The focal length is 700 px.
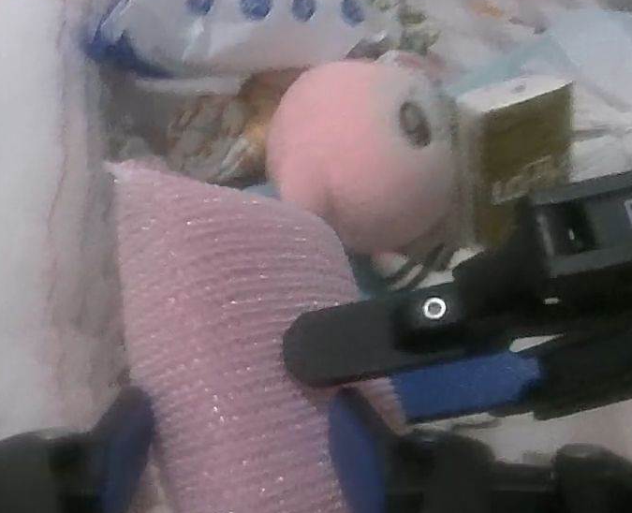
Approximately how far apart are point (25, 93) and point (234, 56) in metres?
0.09

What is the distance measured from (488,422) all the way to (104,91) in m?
0.23

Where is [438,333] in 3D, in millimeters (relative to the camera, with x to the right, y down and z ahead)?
(27, 17, 152)

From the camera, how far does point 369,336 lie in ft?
0.52

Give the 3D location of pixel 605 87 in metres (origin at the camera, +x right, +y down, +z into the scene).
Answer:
(0.159, -0.090, 0.352)

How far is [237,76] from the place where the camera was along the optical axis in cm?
31.0

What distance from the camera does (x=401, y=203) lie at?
28.1cm

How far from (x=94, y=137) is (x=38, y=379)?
0.416 ft

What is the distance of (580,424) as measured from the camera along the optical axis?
1.011 feet

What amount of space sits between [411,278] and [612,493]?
0.21 meters

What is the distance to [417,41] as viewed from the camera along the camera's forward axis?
0.47 meters

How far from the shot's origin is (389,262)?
0.970 feet

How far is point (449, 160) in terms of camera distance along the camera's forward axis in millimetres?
297

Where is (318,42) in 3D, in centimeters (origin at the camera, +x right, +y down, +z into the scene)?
(0.2, -9.7, 30.9)

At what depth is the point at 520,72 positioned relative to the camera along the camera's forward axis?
1.307ft

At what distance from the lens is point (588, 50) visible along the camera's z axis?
37.2 centimetres
